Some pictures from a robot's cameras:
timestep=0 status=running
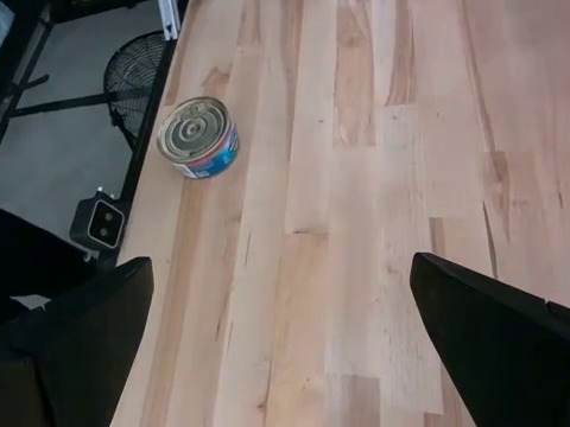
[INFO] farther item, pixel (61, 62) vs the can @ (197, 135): pixel (61, 62)
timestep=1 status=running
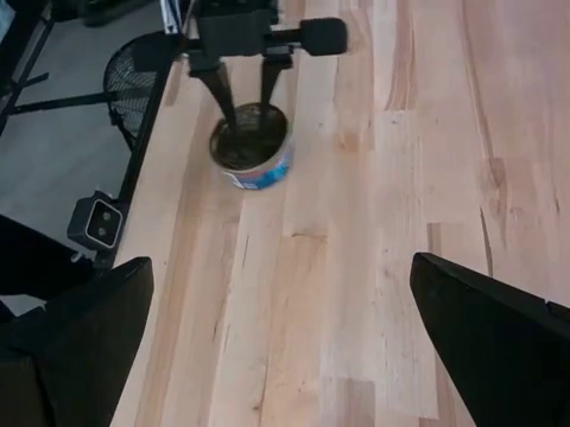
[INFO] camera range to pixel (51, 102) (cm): 194.4
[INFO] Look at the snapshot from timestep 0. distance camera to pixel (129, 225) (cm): 42.8
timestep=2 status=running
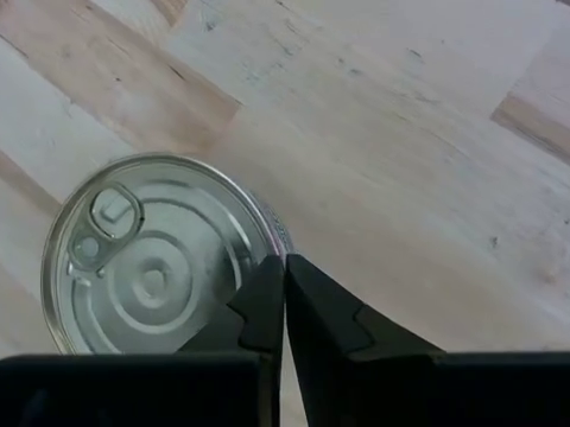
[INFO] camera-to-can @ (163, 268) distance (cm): 12.9
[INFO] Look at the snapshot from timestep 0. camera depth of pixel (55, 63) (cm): 212.4
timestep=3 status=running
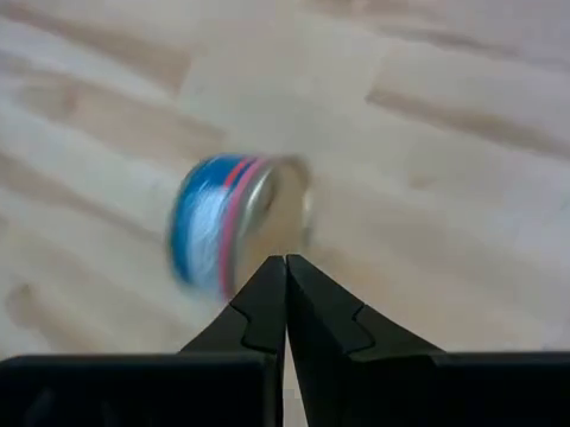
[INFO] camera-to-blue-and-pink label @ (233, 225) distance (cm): 16.5
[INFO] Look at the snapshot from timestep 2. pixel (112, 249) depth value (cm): 12.9
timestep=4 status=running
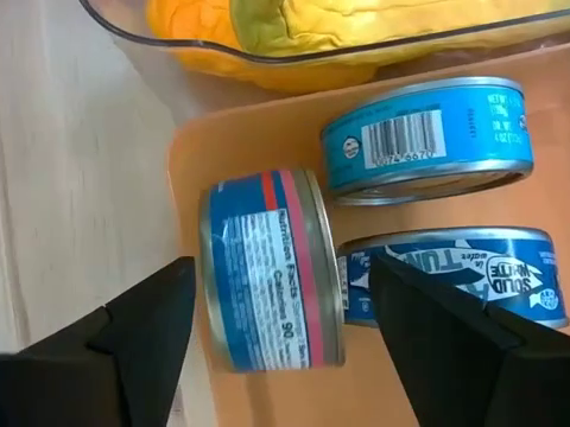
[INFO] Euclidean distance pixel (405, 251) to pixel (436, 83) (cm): 6.1
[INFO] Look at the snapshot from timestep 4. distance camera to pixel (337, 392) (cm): 20.1
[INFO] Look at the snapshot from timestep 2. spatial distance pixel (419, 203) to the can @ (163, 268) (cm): 9.4
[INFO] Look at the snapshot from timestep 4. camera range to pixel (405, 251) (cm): 13.7
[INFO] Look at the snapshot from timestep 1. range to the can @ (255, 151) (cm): 38.3
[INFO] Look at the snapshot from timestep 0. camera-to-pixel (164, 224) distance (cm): 41.7
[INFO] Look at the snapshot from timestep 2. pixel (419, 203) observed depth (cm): 14.5
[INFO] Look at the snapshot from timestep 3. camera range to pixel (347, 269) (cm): 23.2
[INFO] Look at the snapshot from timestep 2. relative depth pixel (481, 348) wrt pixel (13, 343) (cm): -4.1
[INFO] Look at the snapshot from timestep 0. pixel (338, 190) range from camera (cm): 38.3
